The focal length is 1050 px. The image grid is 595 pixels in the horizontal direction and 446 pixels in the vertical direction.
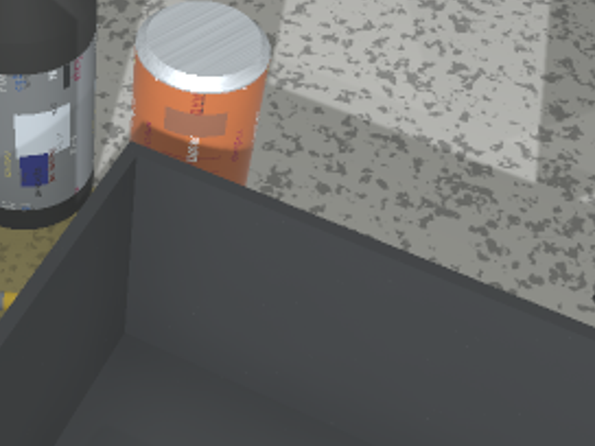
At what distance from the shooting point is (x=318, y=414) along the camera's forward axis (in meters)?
0.452

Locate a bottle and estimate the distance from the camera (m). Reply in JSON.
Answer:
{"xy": [22, 51], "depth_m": 0.410}

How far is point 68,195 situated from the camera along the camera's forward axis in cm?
49.2

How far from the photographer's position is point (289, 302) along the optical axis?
40.4 cm

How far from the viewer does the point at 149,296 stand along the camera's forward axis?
0.438 metres

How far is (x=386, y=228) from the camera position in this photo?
0.538 m

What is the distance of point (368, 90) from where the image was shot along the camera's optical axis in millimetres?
602

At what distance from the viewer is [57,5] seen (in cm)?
41.0

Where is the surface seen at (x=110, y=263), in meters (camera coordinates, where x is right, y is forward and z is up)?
(-0.072, 0.399, -0.016)

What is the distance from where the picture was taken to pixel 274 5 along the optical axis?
63.9 cm
